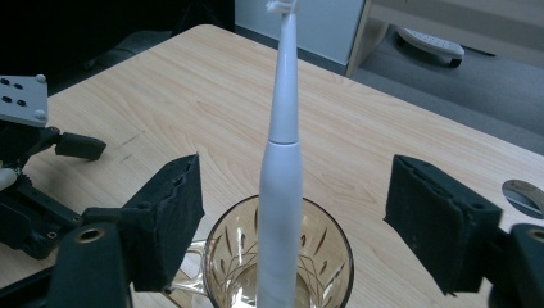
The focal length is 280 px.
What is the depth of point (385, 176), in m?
0.308
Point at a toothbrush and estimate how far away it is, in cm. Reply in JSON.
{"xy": [280, 189], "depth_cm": 13.8}
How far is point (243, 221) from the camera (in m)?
0.169
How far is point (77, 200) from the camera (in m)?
0.271
